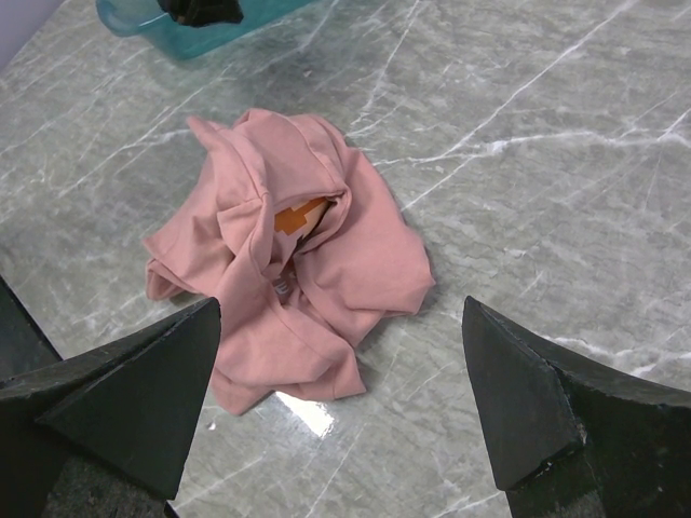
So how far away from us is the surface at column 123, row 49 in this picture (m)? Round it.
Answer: 0.60 meters.
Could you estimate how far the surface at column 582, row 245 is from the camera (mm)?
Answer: 341 millimeters.
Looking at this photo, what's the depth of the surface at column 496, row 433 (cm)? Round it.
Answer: 11 centimeters.
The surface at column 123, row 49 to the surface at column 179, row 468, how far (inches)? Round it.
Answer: 26 inches.
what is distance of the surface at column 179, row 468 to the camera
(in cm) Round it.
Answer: 12 centimeters.
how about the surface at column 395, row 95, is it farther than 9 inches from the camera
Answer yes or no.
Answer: Yes.
